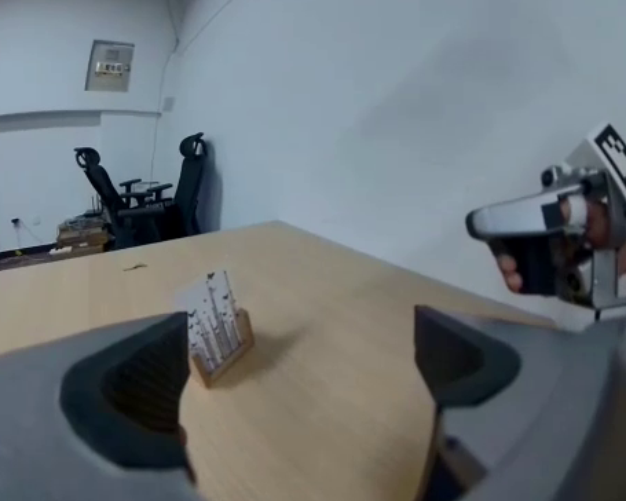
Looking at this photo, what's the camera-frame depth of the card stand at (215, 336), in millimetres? 246 millimetres
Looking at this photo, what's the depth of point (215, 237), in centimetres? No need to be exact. 63 centimetres
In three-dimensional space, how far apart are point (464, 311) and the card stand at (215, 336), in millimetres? 490 millimetres
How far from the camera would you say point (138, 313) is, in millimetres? 297 millimetres
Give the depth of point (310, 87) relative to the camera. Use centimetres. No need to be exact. 60 centimetres
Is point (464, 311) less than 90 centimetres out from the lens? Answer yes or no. Yes
